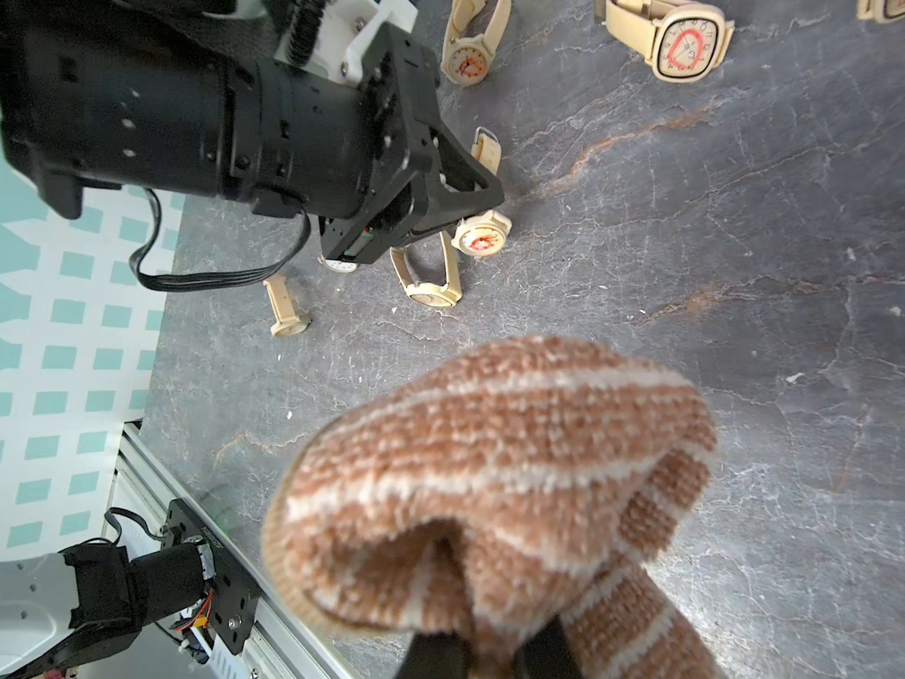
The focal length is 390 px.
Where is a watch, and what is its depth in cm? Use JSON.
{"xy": [676, 33], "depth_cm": 21.3}
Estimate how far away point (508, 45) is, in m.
0.298
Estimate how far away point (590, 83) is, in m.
0.263
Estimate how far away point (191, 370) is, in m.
0.513
